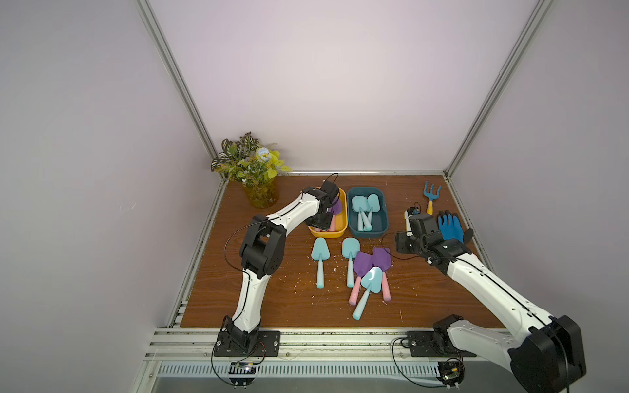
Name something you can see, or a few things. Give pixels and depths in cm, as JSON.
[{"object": "dark teal storage box", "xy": [380, 222], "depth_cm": 102.7}, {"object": "teal shovel eleventh", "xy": [373, 199], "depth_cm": 108.9}, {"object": "potted green plant vase", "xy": [257, 168], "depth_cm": 99.0}, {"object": "aluminium front rail", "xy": [312, 345], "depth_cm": 76.5}]
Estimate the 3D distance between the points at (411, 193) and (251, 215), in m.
0.835
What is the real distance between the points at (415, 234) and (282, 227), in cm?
36.0
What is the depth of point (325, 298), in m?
0.839
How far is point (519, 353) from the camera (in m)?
0.415
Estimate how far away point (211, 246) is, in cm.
99.3
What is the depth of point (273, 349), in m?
0.740
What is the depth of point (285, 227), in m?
0.576
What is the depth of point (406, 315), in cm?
80.2
